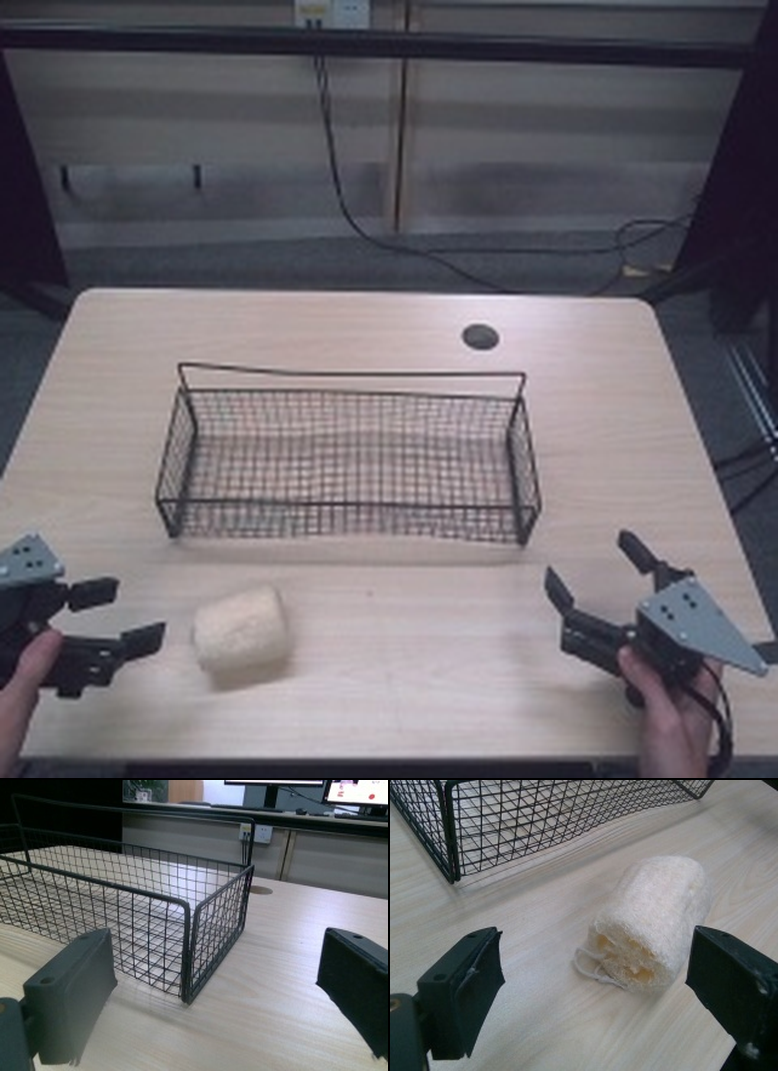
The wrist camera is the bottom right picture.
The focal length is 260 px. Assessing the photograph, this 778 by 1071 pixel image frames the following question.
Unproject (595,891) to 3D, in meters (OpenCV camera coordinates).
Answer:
(0.009, -0.030, 0.226)

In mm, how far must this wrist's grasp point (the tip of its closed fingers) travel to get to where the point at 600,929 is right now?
41

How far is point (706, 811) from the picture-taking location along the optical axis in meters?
0.376

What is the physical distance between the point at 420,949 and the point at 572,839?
16.4cm

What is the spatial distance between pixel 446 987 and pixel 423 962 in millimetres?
110

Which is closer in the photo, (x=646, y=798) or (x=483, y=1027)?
(x=483, y=1027)

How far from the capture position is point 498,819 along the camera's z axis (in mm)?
235

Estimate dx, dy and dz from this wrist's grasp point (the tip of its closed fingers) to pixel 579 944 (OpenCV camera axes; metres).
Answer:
(-0.007, 0.007, 0.079)

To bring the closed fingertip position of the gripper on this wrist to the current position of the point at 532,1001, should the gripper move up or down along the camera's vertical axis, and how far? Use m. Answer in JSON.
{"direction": "down", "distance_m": 0.040}

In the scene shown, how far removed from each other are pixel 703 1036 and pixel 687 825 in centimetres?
26.0

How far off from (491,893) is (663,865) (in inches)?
4.83

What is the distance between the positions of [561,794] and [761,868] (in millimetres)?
258

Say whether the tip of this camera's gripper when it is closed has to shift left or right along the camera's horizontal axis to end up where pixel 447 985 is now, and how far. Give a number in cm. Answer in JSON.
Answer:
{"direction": "left", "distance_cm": 3.6}

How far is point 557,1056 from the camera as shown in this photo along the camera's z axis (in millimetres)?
148

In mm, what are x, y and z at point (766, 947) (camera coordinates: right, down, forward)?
(170, 21, 254)

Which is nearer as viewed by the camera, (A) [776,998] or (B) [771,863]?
(A) [776,998]

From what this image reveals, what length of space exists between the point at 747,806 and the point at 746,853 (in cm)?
14.6

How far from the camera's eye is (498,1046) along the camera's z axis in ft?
0.460

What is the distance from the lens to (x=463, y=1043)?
0.216ft

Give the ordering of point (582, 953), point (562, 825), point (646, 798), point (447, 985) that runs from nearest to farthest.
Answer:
point (447, 985) < point (582, 953) < point (562, 825) < point (646, 798)

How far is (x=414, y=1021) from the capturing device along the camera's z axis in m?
0.054

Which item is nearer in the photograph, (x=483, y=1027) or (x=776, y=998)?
(x=776, y=998)

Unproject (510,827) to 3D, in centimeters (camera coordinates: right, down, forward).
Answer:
(-6.5, -8.7, 22.9)

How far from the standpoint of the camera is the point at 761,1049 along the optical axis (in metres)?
0.069

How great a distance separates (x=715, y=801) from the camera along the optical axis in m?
0.406

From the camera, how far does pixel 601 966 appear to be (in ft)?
0.603

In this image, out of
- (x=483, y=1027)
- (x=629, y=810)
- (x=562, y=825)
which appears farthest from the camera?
(x=629, y=810)
